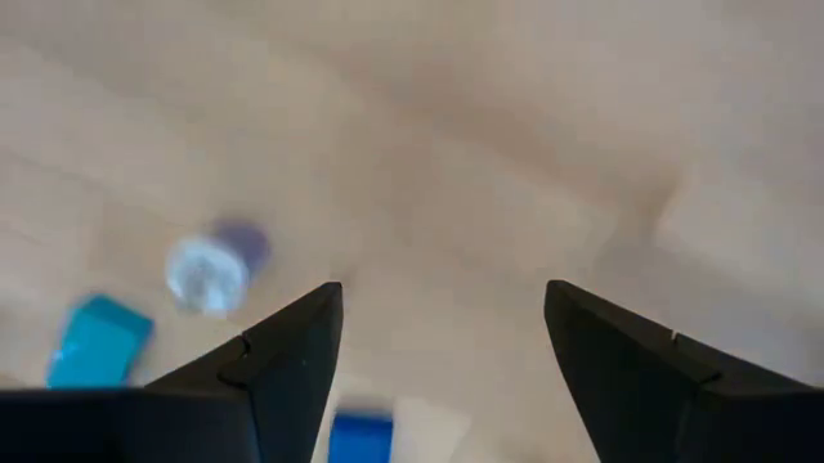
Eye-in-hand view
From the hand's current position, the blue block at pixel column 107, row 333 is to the left.
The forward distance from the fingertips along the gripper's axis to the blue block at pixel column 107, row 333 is 3.4in.
